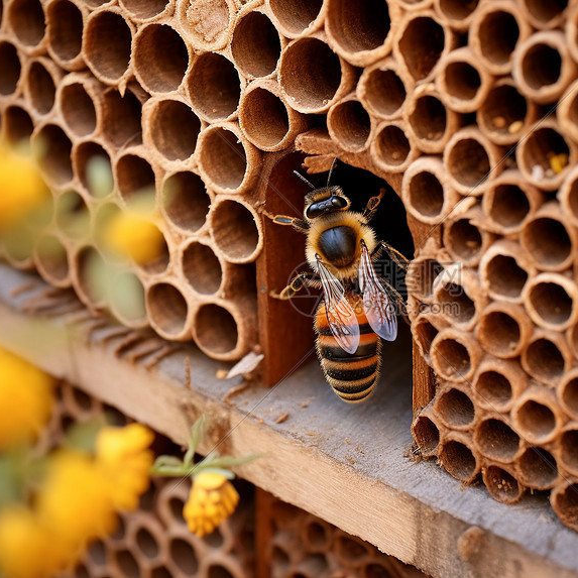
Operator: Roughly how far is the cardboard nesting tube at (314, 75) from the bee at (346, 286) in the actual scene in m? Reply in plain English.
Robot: The cardboard nesting tube at (314, 75) and the bee at (346, 286) are 0.017 m apart.
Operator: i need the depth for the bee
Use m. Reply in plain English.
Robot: The distance between the lens and the bee is 0.088 m.
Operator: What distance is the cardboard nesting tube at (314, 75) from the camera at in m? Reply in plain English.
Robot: From the lens, the cardboard nesting tube at (314, 75) is about 0.083 m away.
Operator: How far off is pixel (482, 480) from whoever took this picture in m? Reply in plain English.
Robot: Pixel (482, 480) lies at roughly 0.081 m from the camera.
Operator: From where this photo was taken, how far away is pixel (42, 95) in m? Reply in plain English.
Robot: The photo places pixel (42, 95) at a depth of 0.095 m.
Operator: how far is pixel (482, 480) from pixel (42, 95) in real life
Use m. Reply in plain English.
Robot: distance from pixel (42, 95) to pixel (482, 480) is roughly 0.051 m
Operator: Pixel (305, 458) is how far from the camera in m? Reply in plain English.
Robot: The photo places pixel (305, 458) at a depth of 0.086 m.
